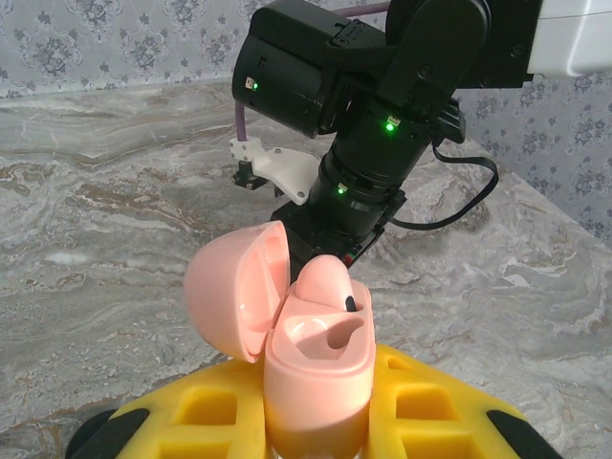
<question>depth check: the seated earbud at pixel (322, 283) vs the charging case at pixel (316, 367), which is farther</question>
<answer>seated earbud</answer>
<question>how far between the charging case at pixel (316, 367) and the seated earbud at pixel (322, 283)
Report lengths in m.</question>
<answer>0.023</answer>
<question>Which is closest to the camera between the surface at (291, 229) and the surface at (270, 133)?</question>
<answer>surface at (291, 229)</answer>
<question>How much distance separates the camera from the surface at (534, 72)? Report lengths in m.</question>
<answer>0.174</answer>
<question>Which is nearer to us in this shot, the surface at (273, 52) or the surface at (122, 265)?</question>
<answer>surface at (273, 52)</answer>
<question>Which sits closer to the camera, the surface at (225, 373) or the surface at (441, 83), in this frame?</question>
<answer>surface at (225, 373)</answer>
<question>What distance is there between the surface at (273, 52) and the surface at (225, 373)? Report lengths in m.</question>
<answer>0.197</answer>
